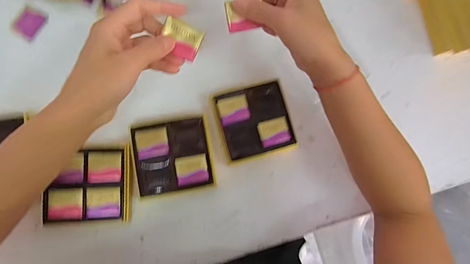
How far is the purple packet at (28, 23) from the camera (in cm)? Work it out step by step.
Opposite edges: (42, 11), (22, 38)
Real span ≈ 4.3 cm
Span in the image = √((42 - 22)² + (38 - 11)²) = 34 px
Focal length ≈ 290 px
Depth = focal length × real span / span in the image = 290 × 4.3 / 34 = 36.7 cm
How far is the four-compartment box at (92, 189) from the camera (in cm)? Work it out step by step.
Opposite edges: (42, 196), (130, 195)
Real span ≈ 10.8 cm
Span in the image = √((130 - 42)² + (196 - 195)²) = 88 px
Depth = focal length × real span / span in the image = 290 × 10.8 / 88 = 35.6 cm
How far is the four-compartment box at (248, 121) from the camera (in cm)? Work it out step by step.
Opposite edges: (244, 87), (263, 154)
Real span ≈ 9.3 cm
Span in the image = √((263 - 244)² + (154 - 87)²) = 70 px
Depth = focal length × real span / span in the image = 290 × 9.3 / 70 = 38.5 cm
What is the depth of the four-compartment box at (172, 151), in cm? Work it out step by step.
Opposite edges: (133, 162), (209, 149)
Real span ≈ 9.9 cm
Span in the image = √((209 - 133)² + (162 - 149)²) = 77 px
Depth = focal length × real span / span in the image = 290 × 9.9 / 77 = 37.3 cm
